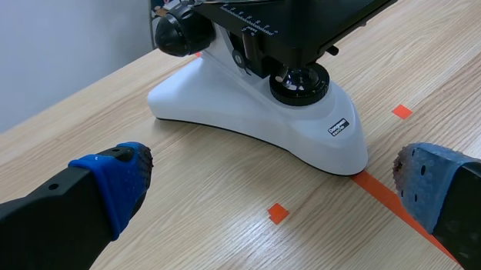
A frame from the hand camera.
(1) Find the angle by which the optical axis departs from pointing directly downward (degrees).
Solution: 41
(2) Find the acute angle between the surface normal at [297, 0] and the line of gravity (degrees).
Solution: 5
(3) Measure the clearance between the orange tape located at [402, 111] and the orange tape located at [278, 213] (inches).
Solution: 7.6
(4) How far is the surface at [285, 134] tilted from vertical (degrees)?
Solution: 10
